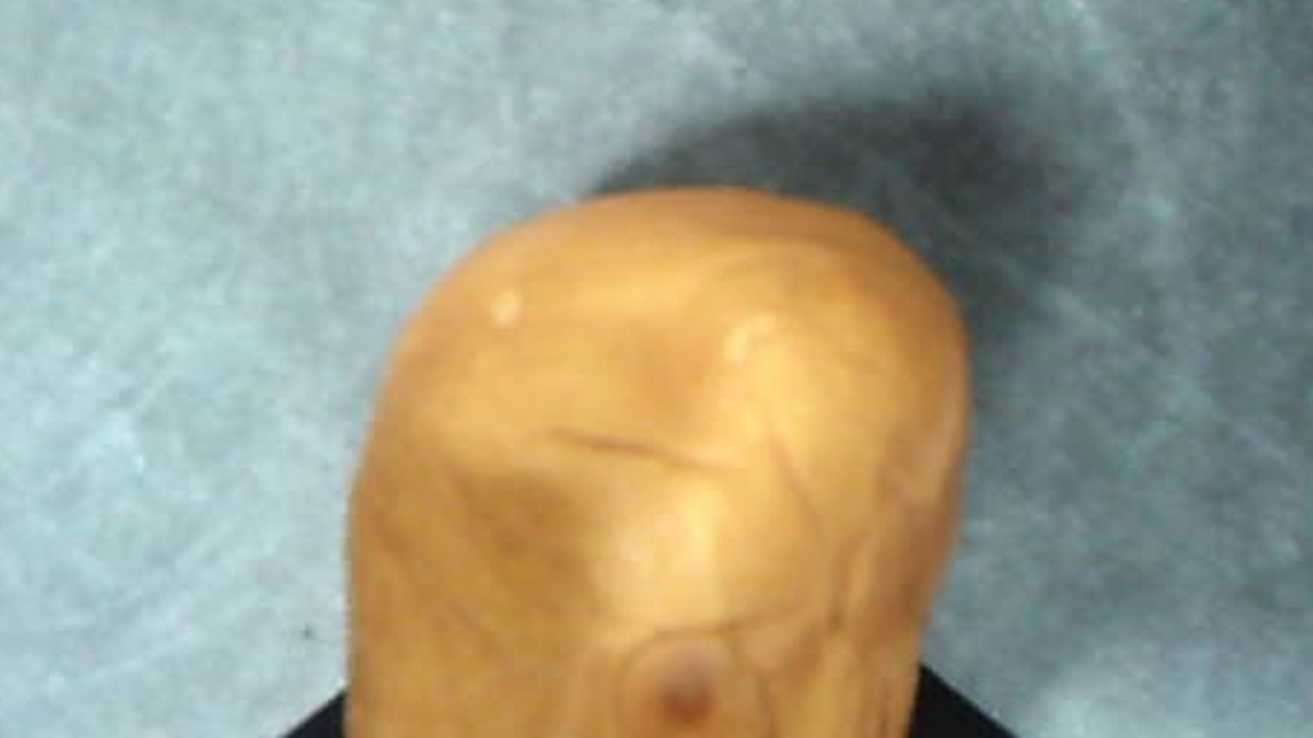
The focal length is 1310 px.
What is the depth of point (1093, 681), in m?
0.133
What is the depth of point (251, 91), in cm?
13.0
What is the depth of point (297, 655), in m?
0.147
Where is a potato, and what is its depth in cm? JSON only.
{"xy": [660, 477], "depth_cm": 8.5}
